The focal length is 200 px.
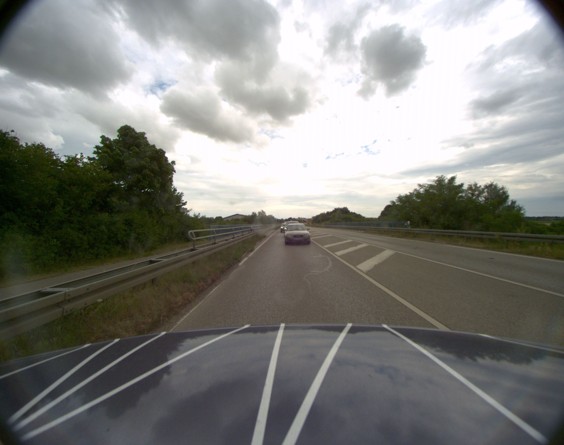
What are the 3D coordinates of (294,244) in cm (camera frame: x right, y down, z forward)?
(74, 128, 1302)

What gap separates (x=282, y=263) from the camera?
8005mm

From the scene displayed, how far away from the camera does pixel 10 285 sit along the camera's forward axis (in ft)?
19.5

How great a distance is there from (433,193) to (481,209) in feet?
10.6

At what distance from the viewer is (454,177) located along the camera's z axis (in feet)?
51.1

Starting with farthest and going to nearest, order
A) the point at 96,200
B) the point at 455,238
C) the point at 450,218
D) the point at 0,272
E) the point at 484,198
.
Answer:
the point at 484,198 → the point at 450,218 → the point at 455,238 → the point at 96,200 → the point at 0,272

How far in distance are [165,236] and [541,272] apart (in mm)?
15987

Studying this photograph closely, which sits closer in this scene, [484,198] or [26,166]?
[26,166]

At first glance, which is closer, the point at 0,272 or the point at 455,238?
the point at 0,272

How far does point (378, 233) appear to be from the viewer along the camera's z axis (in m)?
20.4

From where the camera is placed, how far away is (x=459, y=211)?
1393 centimetres

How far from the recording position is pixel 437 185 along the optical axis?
55.1 ft

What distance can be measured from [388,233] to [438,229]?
4.39 meters

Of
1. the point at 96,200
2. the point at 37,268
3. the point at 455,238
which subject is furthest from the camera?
the point at 455,238

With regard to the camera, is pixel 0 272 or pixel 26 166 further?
pixel 26 166

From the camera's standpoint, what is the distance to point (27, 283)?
606 centimetres

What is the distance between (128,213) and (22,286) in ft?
21.1

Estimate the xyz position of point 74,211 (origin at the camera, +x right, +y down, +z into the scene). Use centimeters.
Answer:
(-894, -56, 848)

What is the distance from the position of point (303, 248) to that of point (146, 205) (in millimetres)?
10150

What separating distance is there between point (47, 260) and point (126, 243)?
274 cm

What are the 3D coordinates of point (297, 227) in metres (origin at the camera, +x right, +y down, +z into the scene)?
(1.04, 0.22, 14.66)

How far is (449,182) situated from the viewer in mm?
15041

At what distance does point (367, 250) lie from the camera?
10.6m
